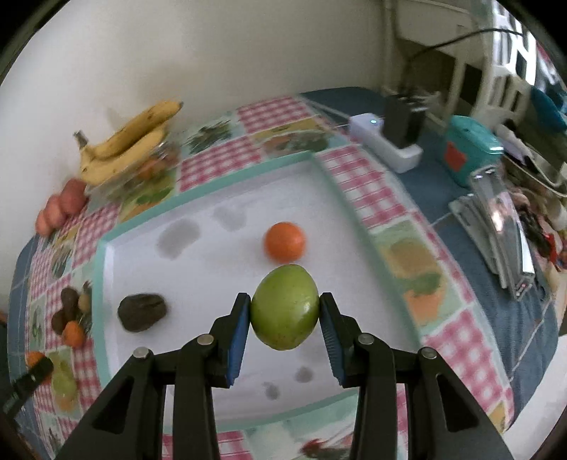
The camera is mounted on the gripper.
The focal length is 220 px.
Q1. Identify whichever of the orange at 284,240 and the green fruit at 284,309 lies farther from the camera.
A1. the orange

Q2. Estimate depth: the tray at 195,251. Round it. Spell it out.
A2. eight inches

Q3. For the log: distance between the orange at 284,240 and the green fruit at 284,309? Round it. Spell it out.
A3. three inches

